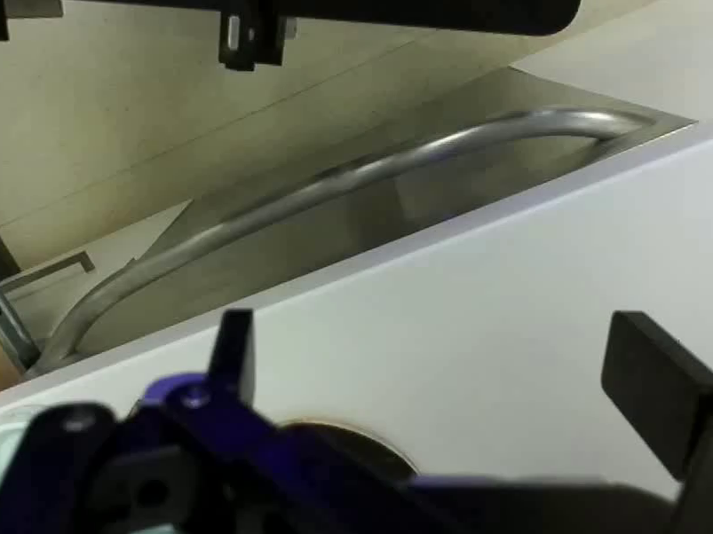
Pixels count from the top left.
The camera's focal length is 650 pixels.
The z-distance from the camera to point (173, 150) is 119.0cm.
Taking depth into account, point (27, 359) and point (173, 150) are 59.7cm apart.
Straight-line distance, point (587, 344) to point (590, 463): 10.5cm.
Subtracting the depth of point (587, 344) from that of point (27, 359) gives 21.3cm.
Comparing point (590, 463) with point (98, 166), the object at greater depth is point (98, 166).
